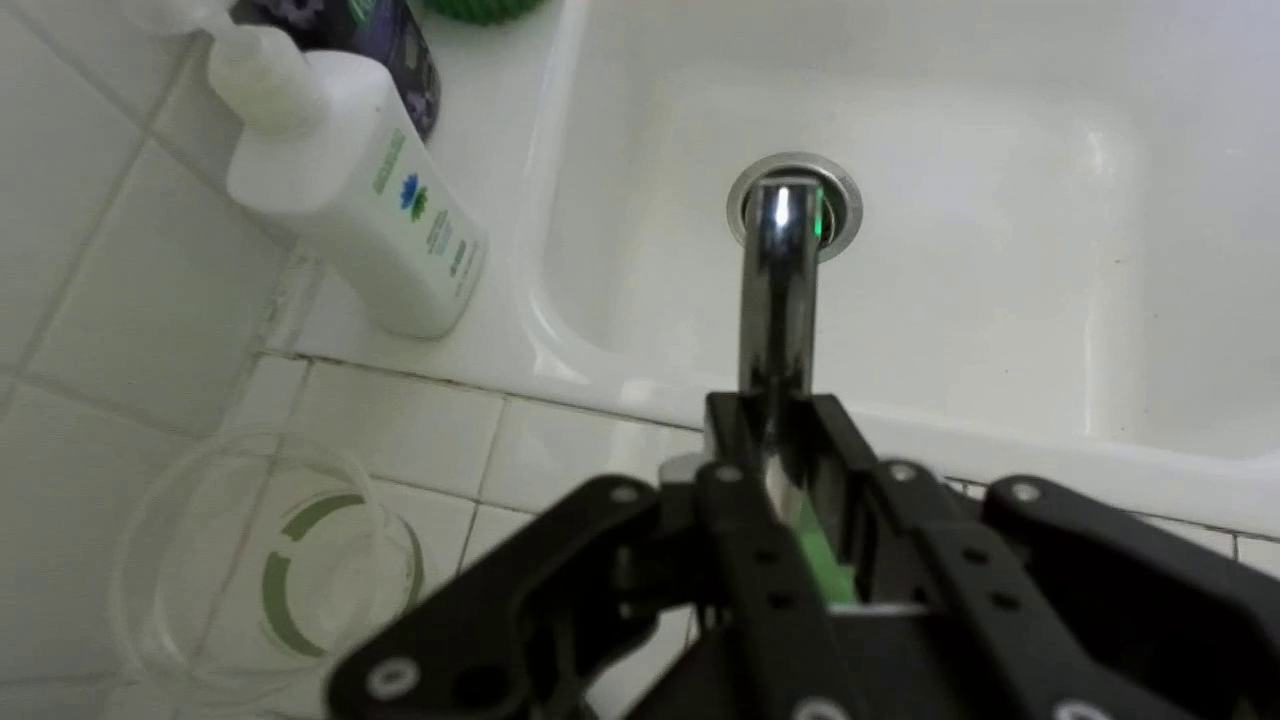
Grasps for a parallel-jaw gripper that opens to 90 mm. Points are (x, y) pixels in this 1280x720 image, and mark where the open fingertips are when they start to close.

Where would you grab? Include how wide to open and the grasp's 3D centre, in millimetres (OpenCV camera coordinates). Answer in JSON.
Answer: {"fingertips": [[329, 681], [388, 479]], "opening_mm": 90, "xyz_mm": [-129, 98, 335]}

